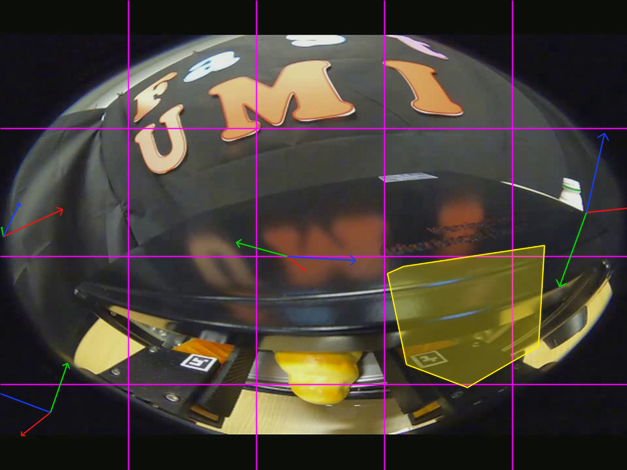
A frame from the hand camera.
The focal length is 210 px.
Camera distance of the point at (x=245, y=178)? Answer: 66.5 cm
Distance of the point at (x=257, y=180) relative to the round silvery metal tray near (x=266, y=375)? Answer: 64.6 cm
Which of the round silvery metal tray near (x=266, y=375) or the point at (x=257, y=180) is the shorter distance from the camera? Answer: the round silvery metal tray near (x=266, y=375)
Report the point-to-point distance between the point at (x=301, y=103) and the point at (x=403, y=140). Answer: 32.6 cm
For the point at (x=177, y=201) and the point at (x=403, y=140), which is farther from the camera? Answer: the point at (x=177, y=201)
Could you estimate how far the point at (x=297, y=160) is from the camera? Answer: 62.2 cm
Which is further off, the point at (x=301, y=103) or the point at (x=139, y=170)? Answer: the point at (x=139, y=170)
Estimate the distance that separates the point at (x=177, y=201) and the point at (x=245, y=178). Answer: 33.3 cm
